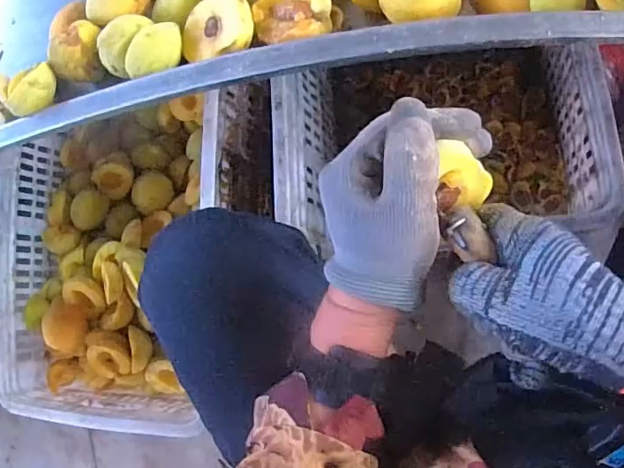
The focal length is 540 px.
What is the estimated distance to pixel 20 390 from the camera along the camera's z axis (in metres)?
0.675

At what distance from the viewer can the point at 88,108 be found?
1.437ft

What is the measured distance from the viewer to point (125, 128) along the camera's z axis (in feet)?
2.634

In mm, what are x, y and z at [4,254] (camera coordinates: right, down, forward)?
(-437, 17, 683)

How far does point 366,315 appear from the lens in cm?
31.0

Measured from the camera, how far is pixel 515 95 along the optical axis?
2.447 feet

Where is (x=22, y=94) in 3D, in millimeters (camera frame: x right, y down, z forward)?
(-270, -136, 446)

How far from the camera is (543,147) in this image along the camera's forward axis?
2.304ft

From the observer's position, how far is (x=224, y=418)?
0.406m

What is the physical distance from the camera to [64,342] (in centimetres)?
65.4

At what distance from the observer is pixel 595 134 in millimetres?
513

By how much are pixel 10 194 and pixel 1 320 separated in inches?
7.02

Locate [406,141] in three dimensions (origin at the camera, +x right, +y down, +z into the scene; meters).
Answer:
(0.046, -0.046, 0.264)

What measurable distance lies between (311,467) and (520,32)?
1.054 feet
